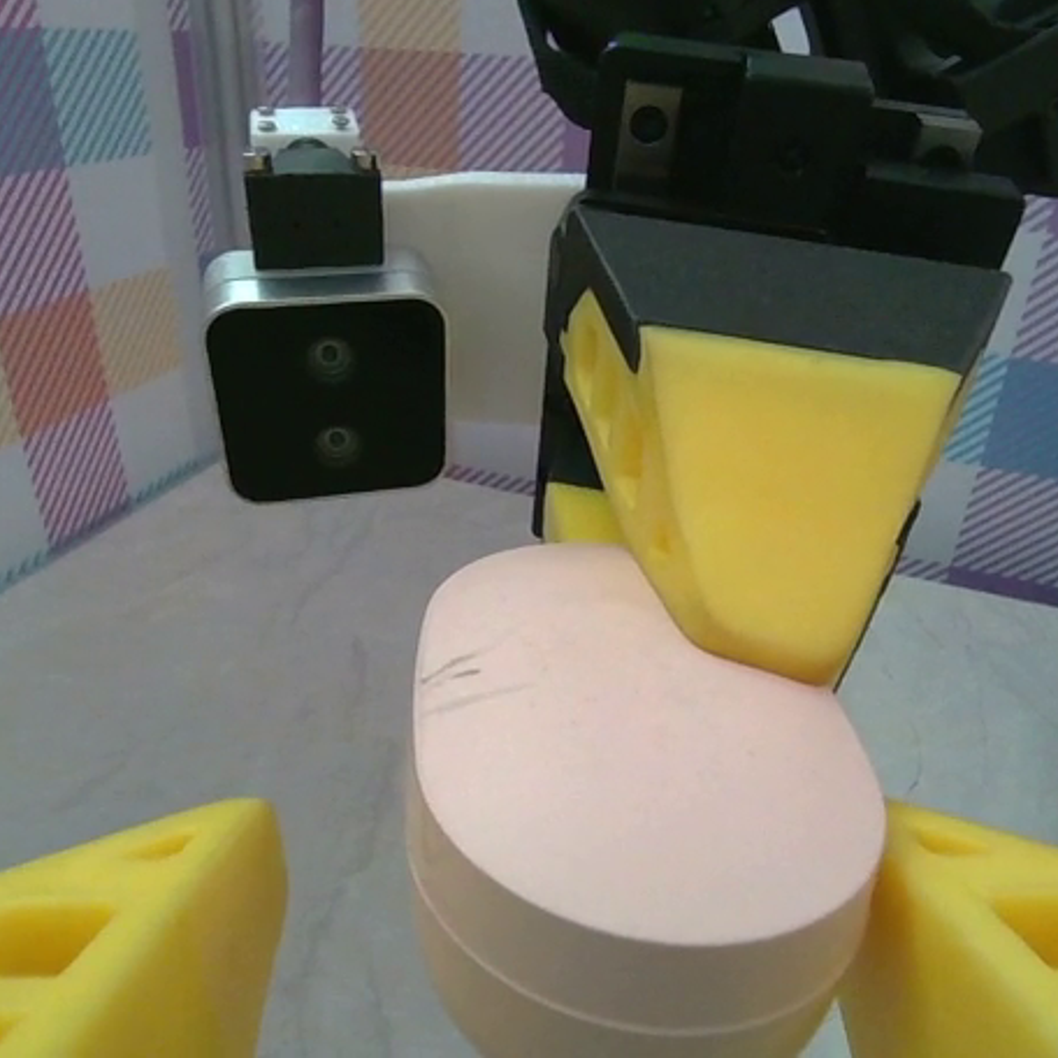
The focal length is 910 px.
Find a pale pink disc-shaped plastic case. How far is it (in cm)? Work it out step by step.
Position in the image: (613, 745)
Opposite edges: (407, 801), (882, 801)
Size in pixels = 882 - 407 = 475 px
True size ≈ 3.8 cm
Depth = focal length * true size / size in pixels = 910 * 3.8 / 475 = 7.3 cm
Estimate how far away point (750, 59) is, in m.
0.133
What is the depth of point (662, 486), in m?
0.094
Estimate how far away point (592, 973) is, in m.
0.062
